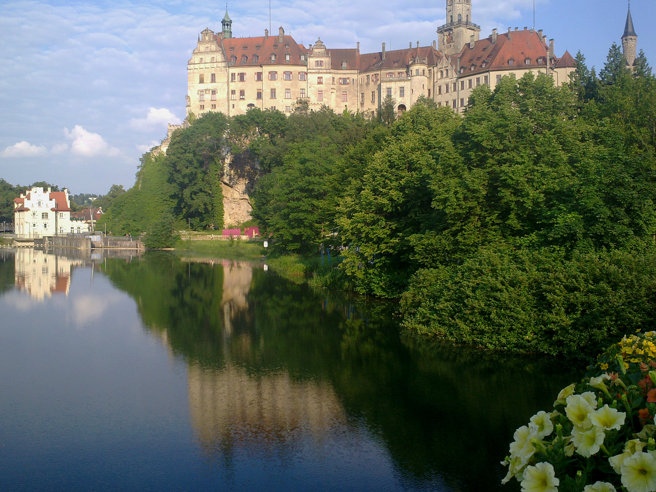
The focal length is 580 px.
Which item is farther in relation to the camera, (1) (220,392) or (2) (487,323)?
(2) (487,323)

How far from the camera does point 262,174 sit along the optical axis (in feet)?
251

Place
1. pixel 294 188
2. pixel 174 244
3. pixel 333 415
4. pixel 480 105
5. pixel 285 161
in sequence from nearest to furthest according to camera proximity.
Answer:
pixel 333 415, pixel 480 105, pixel 294 188, pixel 285 161, pixel 174 244

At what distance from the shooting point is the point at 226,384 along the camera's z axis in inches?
675

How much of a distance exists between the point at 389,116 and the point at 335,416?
44.0 m

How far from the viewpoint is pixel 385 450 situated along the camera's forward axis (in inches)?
485

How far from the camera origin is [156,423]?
14127 mm

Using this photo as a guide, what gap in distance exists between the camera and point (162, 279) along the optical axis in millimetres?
45085

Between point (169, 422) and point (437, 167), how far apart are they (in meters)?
16.8

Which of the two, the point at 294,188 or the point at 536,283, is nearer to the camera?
the point at 536,283

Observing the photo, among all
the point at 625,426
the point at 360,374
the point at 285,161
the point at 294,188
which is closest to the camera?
the point at 625,426

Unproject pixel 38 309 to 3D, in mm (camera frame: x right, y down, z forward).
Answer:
(-15922, 3473, 31996)

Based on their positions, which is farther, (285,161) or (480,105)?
(285,161)

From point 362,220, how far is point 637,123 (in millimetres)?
15427

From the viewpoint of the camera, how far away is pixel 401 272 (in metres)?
30.6

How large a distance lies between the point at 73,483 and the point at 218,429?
346 cm

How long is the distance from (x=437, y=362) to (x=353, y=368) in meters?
2.75

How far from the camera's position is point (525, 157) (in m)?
23.2

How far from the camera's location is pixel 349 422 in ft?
45.9

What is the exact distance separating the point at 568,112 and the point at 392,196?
1003 centimetres

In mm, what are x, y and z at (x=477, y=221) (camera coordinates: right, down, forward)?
(6121, -990, 24003)

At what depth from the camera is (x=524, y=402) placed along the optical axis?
14.7 metres

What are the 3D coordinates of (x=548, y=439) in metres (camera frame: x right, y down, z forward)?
(1.68, 1.47, 4.46)
